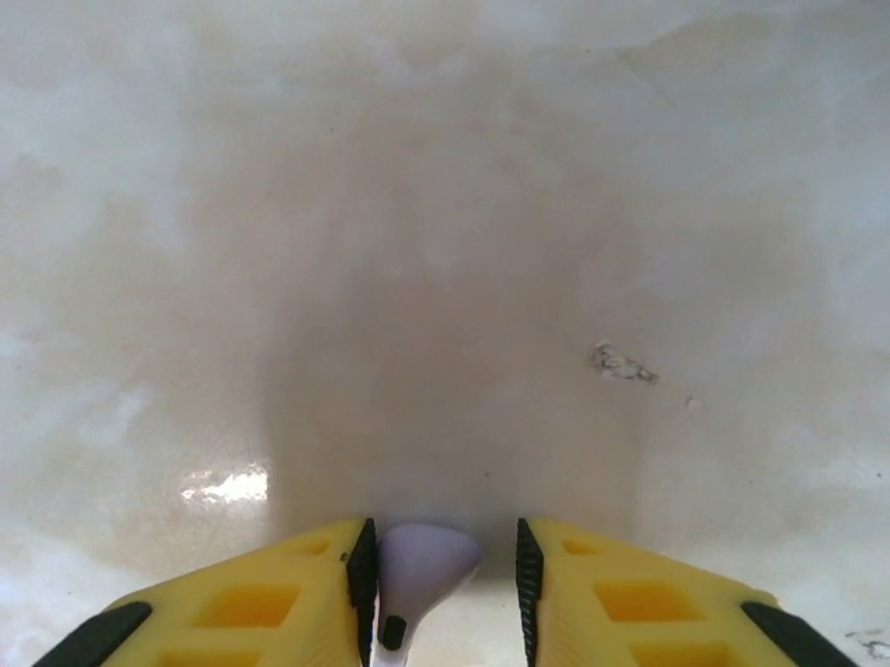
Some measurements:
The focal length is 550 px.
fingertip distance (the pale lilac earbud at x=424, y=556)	6 millimetres
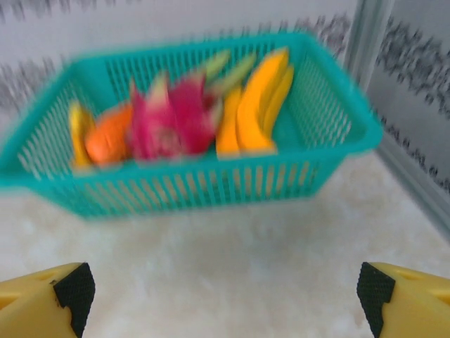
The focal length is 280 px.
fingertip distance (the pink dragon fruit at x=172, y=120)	223 millimetres
